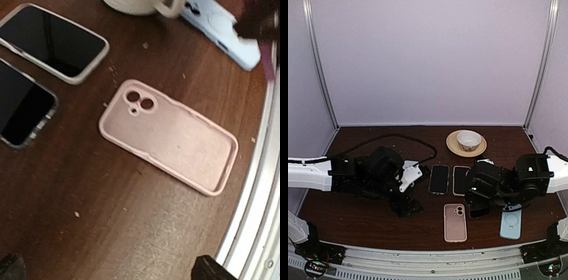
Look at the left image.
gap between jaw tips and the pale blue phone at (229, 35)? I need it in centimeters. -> around 34.9 cm
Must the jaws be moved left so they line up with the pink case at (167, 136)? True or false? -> false
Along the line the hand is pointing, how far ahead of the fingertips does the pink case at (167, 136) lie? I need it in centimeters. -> around 17.6 cm
